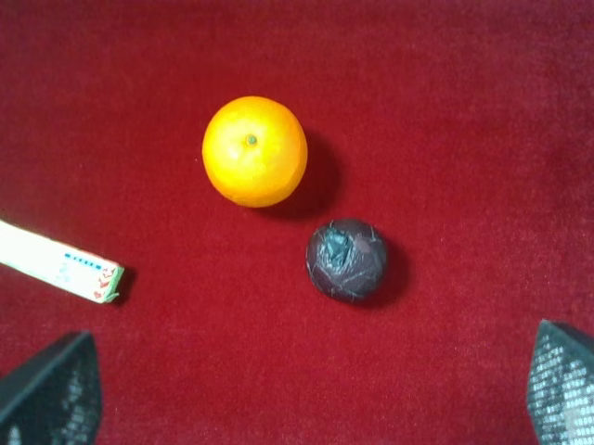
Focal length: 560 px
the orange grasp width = 7.1 cm
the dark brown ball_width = 5.5 cm
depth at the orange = 37.0 cm
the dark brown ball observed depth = 37.8 cm
